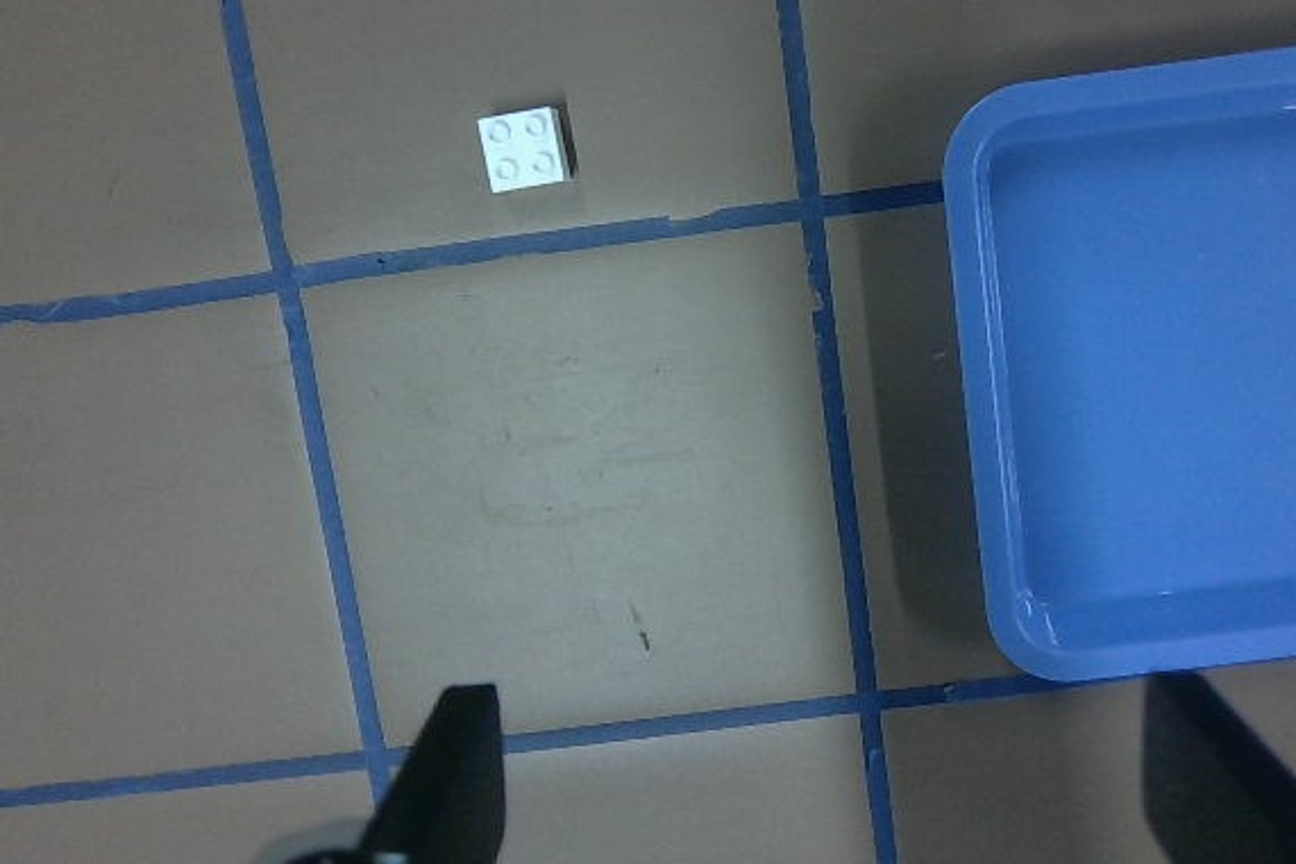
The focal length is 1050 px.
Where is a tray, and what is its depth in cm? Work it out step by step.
Location: (1204, 250)
Edges: (1193, 62), (1252, 657)
Apparent span = sqrt((1252 - 1193)^2 + (657 - 62)^2) = 598 px
True span: about 26.3 cm
Depth = focal length * true span / apparent span = 1050 * 26.3 / 598 = 46.2 cm
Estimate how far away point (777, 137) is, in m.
0.47
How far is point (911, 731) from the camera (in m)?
0.51
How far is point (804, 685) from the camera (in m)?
0.51
